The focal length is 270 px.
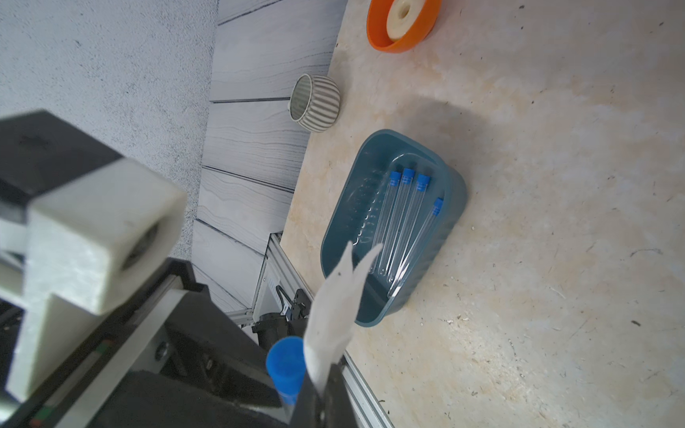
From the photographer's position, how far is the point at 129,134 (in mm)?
448

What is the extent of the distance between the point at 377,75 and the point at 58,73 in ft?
1.599

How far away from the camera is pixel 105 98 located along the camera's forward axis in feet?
1.347

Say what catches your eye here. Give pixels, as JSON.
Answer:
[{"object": "wipe", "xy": [333, 308]}]

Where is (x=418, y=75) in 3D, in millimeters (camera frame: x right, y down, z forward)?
(107, -185, 393)

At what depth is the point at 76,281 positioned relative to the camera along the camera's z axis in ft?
0.184

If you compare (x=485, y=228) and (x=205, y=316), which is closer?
(x=205, y=316)

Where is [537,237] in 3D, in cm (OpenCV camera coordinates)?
(19.4, 2.3, 28.0)

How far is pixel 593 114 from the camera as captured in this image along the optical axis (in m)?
0.254

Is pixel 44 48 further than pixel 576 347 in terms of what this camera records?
Yes

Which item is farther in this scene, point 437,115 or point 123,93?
point 123,93

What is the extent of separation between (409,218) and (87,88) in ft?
1.750

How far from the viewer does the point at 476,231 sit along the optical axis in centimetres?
32.3

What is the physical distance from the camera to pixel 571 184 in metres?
0.262

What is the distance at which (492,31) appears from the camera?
321mm

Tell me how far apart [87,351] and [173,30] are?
1.670ft

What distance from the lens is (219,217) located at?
0.619 m

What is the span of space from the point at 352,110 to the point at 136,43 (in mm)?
368
